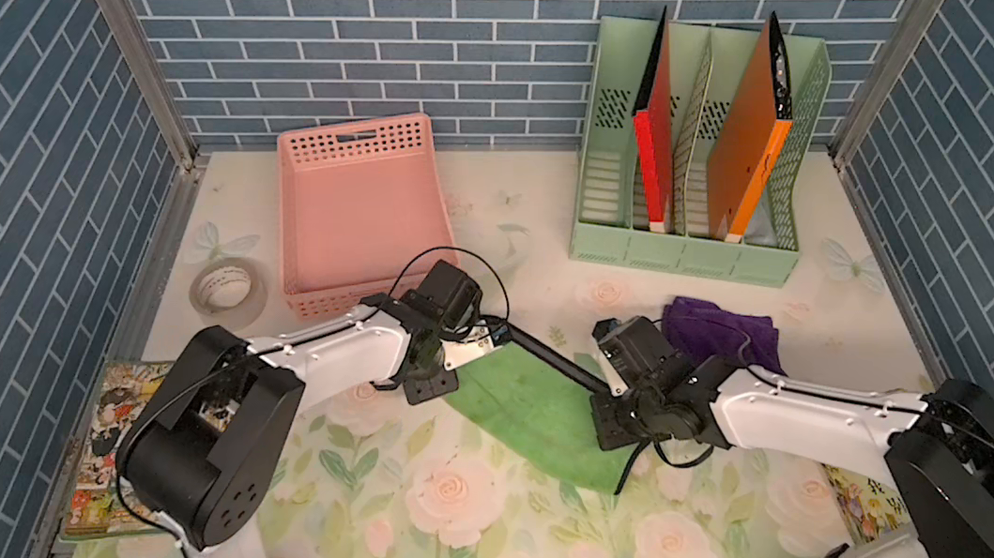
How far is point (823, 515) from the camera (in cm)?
84.4
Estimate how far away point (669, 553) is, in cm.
81.1
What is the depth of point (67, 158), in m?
0.929
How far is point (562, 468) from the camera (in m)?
0.850
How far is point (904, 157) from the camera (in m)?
1.111
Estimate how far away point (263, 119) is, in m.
1.224
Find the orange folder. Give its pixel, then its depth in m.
(751, 145), 0.864 m
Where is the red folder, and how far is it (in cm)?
(654, 99), 87.4 cm
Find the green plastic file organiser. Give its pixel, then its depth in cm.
(702, 138), 117.9 cm
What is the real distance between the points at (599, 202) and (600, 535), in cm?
52.7
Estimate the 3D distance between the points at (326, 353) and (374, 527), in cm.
37.7
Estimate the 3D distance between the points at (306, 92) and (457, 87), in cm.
25.8
